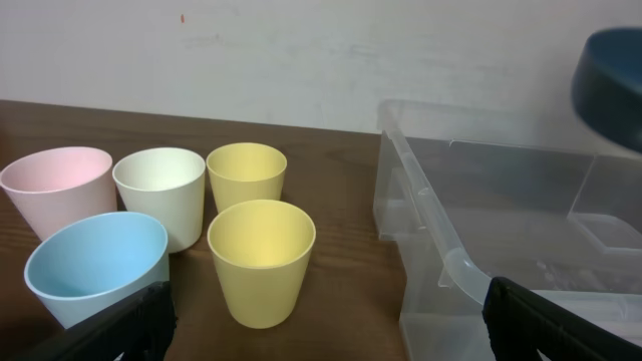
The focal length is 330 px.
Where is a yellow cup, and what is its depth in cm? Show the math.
Location: (262, 232)
Edges: (236, 320), (271, 200)
Size in pixels = sqrt((271 - 236)**2 + (320 - 200)**2) = 125 px
Physical size ~ 9.7 cm
Distance = focal length * physical size / size in pixels = 330 * 9.7 / 125 = 25.6 cm
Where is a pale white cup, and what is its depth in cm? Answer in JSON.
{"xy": [158, 174], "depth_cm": 32.5}
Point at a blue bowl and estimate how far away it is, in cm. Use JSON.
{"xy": [101, 259], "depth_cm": 23.8}
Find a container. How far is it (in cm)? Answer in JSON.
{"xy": [500, 206], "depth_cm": 43.7}
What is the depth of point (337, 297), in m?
0.30
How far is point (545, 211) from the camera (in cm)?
44.2
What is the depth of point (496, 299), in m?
0.09
